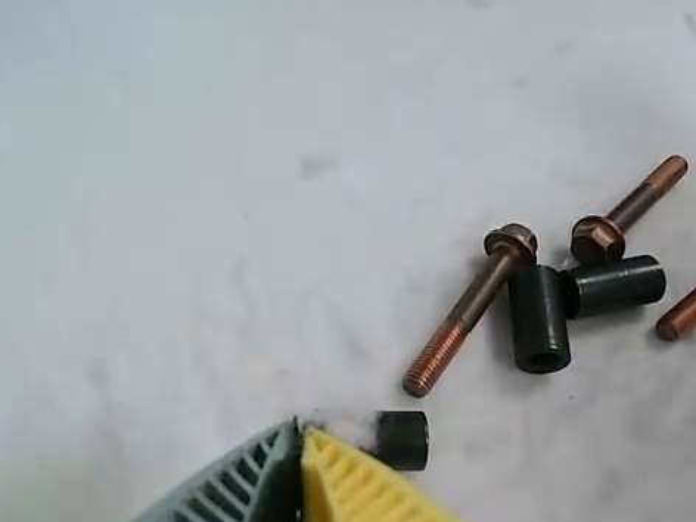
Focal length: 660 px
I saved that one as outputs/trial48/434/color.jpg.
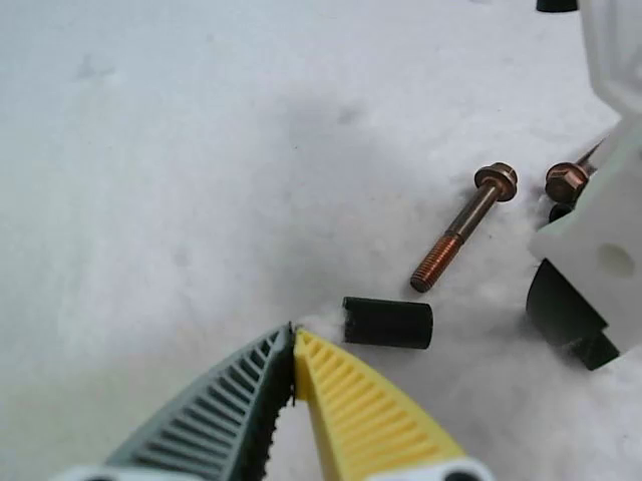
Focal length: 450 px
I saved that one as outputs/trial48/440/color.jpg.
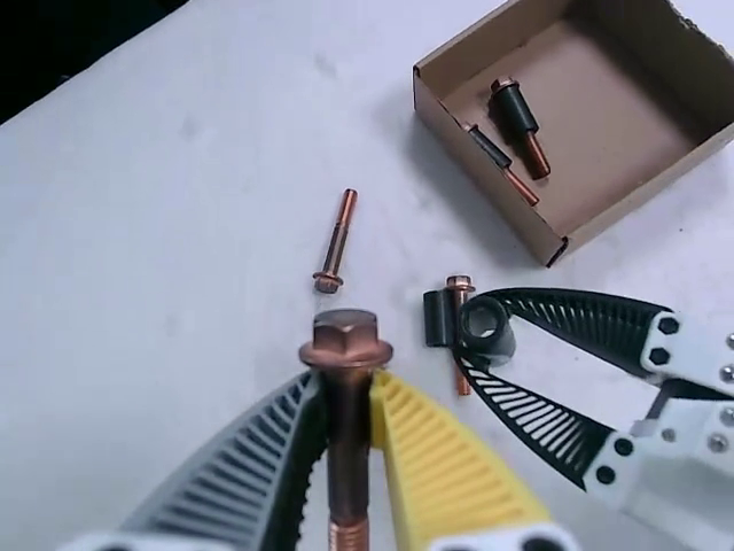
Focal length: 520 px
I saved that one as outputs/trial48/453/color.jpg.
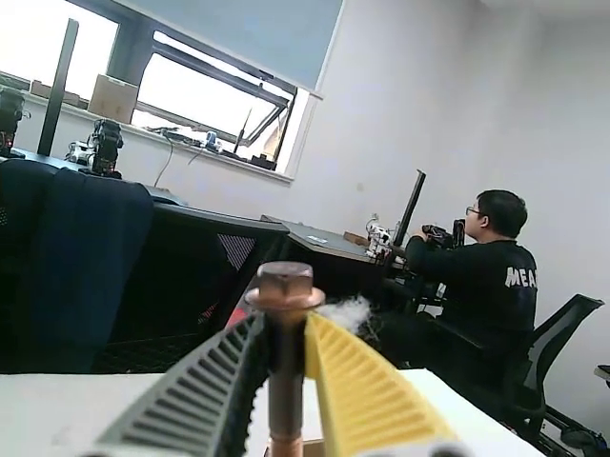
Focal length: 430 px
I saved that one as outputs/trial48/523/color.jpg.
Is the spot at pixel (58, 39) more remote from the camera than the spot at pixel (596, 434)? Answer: No
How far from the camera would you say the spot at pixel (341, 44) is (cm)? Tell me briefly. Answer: 202.1cm from the camera.
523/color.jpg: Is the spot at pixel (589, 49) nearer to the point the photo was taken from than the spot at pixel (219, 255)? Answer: No
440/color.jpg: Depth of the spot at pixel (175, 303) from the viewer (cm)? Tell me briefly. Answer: Around 18.4cm.
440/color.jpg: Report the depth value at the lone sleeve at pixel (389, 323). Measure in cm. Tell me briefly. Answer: Close to 16.8cm.
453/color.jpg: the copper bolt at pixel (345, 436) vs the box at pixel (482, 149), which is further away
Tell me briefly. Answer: The box lies farther out.
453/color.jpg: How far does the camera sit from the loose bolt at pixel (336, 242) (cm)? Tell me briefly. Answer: Depth: 34.4cm.
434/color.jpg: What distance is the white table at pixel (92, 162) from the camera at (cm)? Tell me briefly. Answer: Looks like 26.7cm.
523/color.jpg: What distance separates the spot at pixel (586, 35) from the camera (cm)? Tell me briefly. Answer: Roughly 210.6cm from the viewpoint.
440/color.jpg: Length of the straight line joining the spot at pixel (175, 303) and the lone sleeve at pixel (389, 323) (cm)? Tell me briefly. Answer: It comes to 8.6cm.
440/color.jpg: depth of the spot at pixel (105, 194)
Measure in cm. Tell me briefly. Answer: That's 20.9cm.
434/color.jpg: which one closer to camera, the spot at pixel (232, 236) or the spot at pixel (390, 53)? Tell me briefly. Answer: The spot at pixel (232, 236), I think.
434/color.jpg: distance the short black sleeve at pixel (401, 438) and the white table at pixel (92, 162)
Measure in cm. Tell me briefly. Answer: 16.7cm
